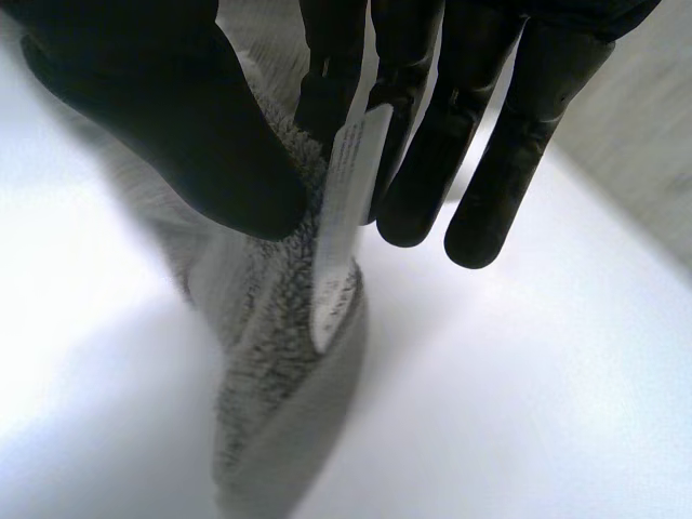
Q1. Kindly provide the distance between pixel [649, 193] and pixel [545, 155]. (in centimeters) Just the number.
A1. 13.5

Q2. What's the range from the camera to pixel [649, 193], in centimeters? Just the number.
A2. 53.8

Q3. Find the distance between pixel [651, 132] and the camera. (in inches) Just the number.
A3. 20.7

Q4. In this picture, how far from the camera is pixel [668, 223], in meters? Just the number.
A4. 0.529

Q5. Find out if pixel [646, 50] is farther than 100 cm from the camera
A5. no

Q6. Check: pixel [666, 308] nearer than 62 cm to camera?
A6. yes

